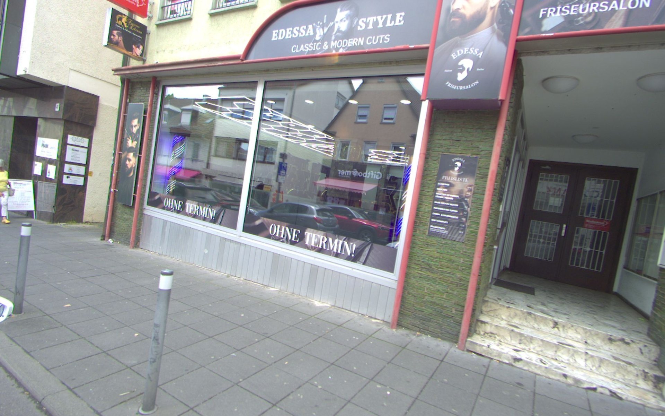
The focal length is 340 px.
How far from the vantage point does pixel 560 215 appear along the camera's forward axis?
707cm

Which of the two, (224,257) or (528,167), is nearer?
(224,257)

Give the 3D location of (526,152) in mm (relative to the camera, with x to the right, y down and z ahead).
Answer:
(3801, -1241, 6756)

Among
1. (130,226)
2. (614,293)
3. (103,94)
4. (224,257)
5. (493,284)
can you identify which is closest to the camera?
(493,284)

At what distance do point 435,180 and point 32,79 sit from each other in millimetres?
11049

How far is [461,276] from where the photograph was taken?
388 cm

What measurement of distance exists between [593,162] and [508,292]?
3.80m

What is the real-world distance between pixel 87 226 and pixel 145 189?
417 centimetres

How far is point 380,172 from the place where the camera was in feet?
46.8

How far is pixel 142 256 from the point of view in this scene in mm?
6659

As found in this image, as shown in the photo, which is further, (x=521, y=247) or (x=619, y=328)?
(x=521, y=247)

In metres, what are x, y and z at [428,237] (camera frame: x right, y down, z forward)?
(1.12, 0.24, 4.05)

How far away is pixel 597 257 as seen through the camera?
21.9 ft

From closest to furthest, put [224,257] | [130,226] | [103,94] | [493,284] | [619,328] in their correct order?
[619,328], [493,284], [224,257], [130,226], [103,94]

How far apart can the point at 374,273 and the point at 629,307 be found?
438 cm

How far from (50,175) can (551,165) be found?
1281 centimetres

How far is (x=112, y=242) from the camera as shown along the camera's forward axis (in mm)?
7600

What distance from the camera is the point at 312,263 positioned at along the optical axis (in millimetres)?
4941

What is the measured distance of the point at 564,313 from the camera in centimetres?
413

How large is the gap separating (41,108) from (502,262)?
12.6 m

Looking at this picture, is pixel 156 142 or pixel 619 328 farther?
pixel 156 142

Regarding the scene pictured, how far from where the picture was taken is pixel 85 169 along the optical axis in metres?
9.97

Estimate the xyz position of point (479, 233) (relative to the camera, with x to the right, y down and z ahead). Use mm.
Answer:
(1616, 168, 3788)
